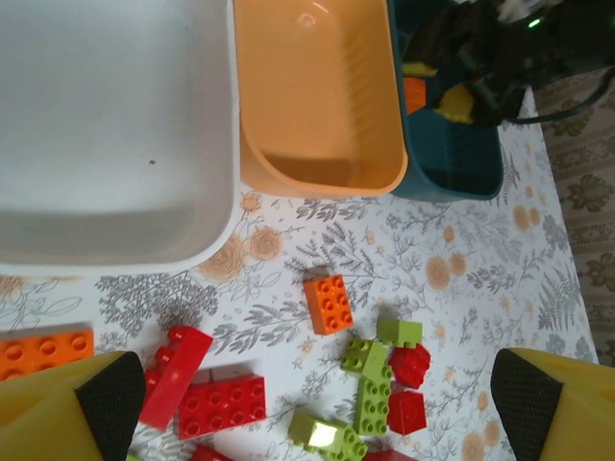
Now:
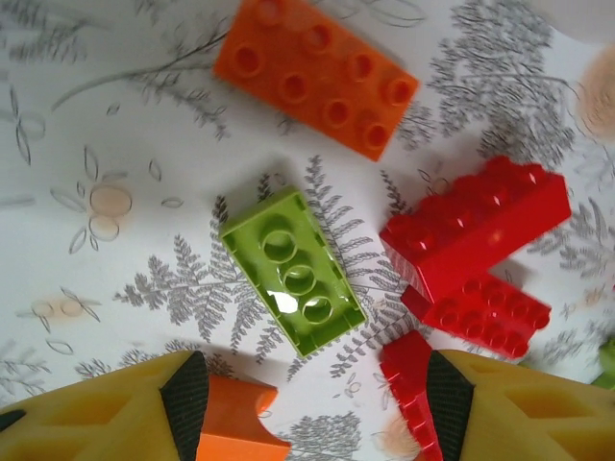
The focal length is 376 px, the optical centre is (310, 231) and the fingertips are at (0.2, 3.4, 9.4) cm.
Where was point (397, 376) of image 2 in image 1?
out of view
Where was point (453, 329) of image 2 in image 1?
[202, 433]
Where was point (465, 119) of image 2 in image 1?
[141, 322]
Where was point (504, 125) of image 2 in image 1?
[168, 309]
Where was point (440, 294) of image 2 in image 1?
[164, 424]
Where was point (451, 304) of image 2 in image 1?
[190, 420]
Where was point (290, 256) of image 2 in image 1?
out of view
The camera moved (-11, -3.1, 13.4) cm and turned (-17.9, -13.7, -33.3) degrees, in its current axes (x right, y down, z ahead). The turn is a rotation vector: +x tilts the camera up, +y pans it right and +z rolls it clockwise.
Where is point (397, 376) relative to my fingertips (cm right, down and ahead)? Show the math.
In image 1: out of view, so can't triangulate
Depth by eye ≈ 16.6 cm
Right of the camera = (x - centre x) × depth / focal length = (397 - 310) × 16.6 / 376 = 3.8 cm
Down from the camera = (y - centre y) × depth / focal length = (376 - 231) × 16.6 / 376 = 6.4 cm
Offset = (right, down, depth) - fingertips = (3.8, 6.4, 16.6) - (0.2, 3.4, 9.4) = (3.6, 3.0, 7.2) cm
Would closing now pinch that exact spot? no
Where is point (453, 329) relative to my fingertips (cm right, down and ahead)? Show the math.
In image 1: (202, 433)
Lens distortion: small
Corrected for the turn = (202, 433) rotated by (17.9, 13.7, 33.3) degrees = (247, 244)
Shift in x = 247 - 453 = -206 px
Pixels from centre = 247 - 310 = -63 px
Depth = (focal length × move right - pixels from centre × move ahead) / shift = (376 × (-11) - (-63) × 13.4) / (-206) = (-4136 - (-844.2)) / (-206) = -3291.8 / (-206) = 16.0 cm
Right of the camera = (x - centre x) × depth / focal length = (453 - 310) × 16.0 / 376 = 6.1 cm
Down from the camera = (y - centre y) × depth / focal length = (329 - 231) × 16.0 / 376 = 4.2 cm
Offset = (right, down, depth) - fingertips = (6.1, 4.2, 16.0) - (0.2, 3.4, 9.4) = (5.9, 0.8, 6.6) cm
Would closing now pinch that exact spot? no
